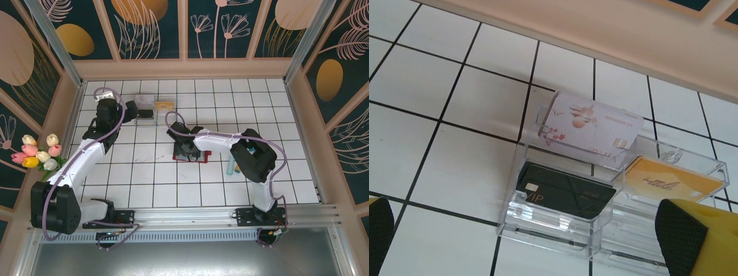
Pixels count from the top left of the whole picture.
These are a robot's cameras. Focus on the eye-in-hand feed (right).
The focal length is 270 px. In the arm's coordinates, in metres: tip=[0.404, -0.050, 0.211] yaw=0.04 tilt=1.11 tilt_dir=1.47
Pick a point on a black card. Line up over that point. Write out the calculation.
Black card: pixel (566, 193)
Going straight down, the gripper lands at: (465, 272)
Gap right in the picture ≈ 0.084 m
Gap up in the picture ≈ 0.062 m
Picture right, in the arm's axes = (cos(yaw), sin(yaw)) = (cos(0.04), sin(0.04)) = (0.999, 0.040)
Picture up, in the arm's axes = (-sin(yaw), cos(yaw)) = (-0.040, 0.999)
Move = gap right × picture right + gap up × picture up = 0.084 × (0.999, 0.040) + 0.062 × (-0.040, 0.999) = (0.081, 0.065) m
New position = tip + move = (0.404, -0.050) + (0.081, 0.065) = (0.485, 0.015) m
Length of the move = √(0.081² + 0.065²) = 0.104 m
Lined up to begin with (within 0.02 m)? 0.104 ≥ 0.02, so no
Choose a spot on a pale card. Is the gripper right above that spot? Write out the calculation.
Pale card: pixel (587, 126)
Going straight down, the gripper lands at: (465, 272)
Gap right in the picture ≈ 0.090 m
Gap up in the picture ≈ 0.112 m
Picture right, in the arm's axes = (cos(yaw), sin(yaw)) = (cos(0.04), sin(0.04)) = (0.999, 0.040)
Picture up, in the arm's axes = (-sin(yaw), cos(yaw)) = (-0.040, 0.999)
Move = gap right × picture right + gap up × picture up = 0.090 × (0.999, 0.040) + 0.112 × (-0.040, 0.999) = (0.085, 0.115) m
New position = tip + move = (0.404, -0.050) + (0.085, 0.115) = (0.489, 0.065) m
Length of the move = √(0.085² + 0.115²) = 0.143 m
Lined up (within 0.02 m)? 0.143 ≥ 0.02, so no
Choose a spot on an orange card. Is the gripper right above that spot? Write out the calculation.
Orange card: pixel (670, 183)
Going straight down, the gripper lands at: (465, 272)
Gap right in the picture ≈ 0.183 m
Gap up in the picture ≈ 0.073 m
Picture right, in the arm's axes = (cos(yaw), sin(yaw)) = (cos(0.04), sin(0.04)) = (0.999, 0.040)
Picture up, in the arm's axes = (-sin(yaw), cos(yaw)) = (-0.040, 0.999)
Move = gap right × picture right + gap up × picture up = 0.183 × (0.999, 0.040) + 0.073 × (-0.040, 0.999) = (0.180, 0.080) m
New position = tip + move = (0.404, -0.050) + (0.180, 0.080) = (0.584, 0.030) m
Length of the move = √(0.180² + 0.080²) = 0.197 m
Lined up (within 0.02 m)? 0.197 ≥ 0.02, so no
